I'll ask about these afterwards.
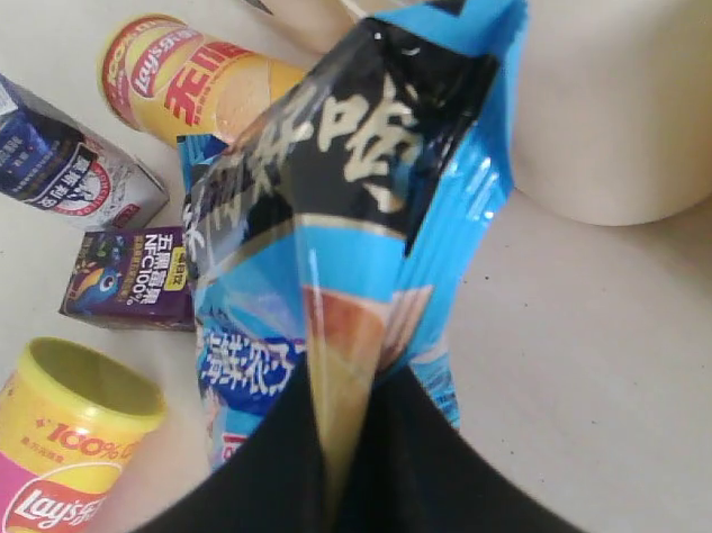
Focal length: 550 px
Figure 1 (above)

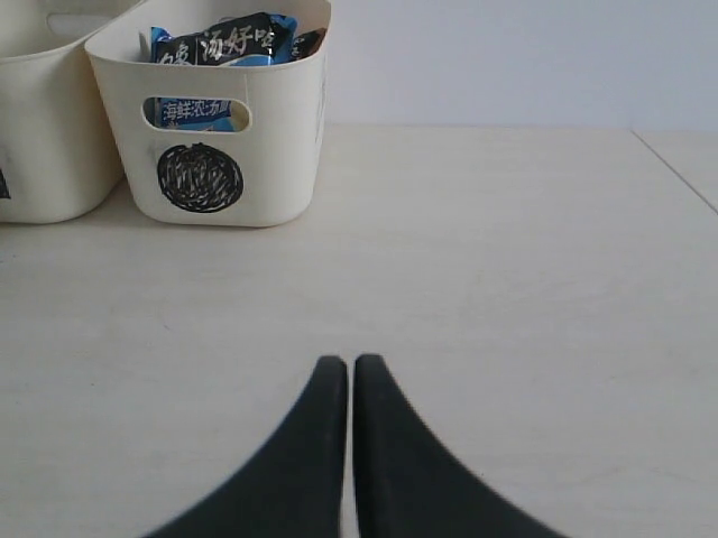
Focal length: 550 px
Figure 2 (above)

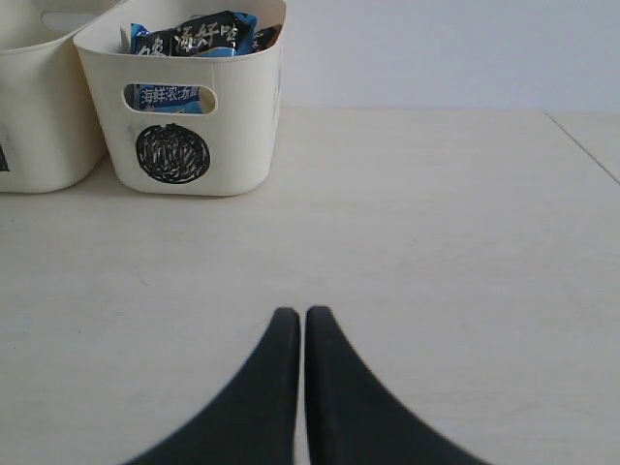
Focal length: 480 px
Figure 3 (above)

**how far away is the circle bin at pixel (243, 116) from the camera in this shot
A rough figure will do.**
Around 429 mm.

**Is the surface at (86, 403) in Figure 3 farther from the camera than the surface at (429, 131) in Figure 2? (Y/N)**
N.

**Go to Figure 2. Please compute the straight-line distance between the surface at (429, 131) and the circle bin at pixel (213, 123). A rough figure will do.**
Around 305 mm.

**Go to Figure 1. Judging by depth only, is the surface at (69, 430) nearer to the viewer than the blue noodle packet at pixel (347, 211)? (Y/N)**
N.

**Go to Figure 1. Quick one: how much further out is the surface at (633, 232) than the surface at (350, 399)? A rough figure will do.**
Around 140 mm.

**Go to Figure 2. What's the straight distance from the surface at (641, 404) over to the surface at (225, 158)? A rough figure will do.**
Around 333 mm.

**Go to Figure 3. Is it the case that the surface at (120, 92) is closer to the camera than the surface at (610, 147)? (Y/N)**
Y.

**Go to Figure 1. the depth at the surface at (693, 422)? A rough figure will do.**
Around 193 mm.

